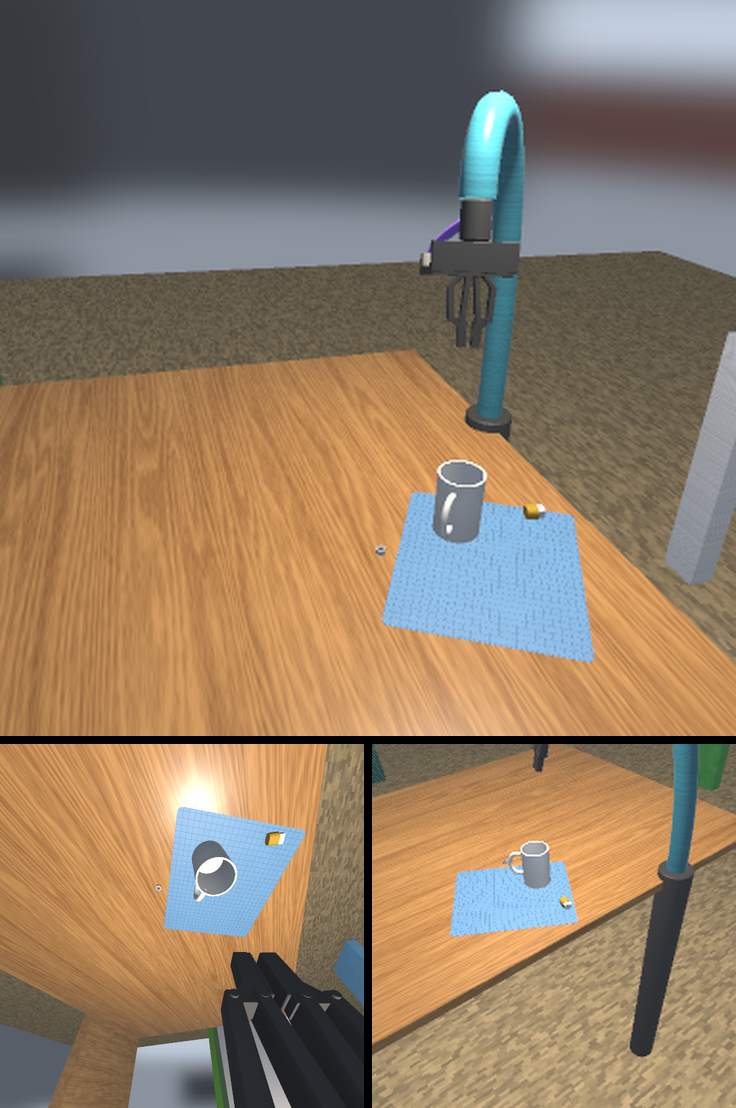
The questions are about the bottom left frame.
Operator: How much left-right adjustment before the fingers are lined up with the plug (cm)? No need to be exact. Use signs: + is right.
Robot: 12
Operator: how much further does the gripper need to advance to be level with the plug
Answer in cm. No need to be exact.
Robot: 26
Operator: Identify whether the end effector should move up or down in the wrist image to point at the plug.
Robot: up
